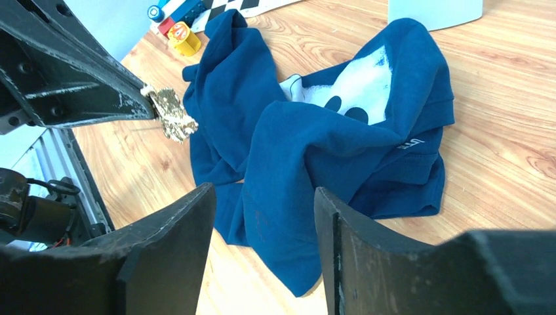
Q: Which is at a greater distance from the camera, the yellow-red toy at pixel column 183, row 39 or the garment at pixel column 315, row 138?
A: The yellow-red toy, by depth.
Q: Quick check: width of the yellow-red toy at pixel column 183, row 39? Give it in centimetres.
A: Somewhere near 4.2 cm.
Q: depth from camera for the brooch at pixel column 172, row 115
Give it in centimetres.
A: The depth is 16.8 cm.
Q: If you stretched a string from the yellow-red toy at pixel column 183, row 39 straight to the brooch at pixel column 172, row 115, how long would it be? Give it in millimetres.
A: I'd say 363 mm.
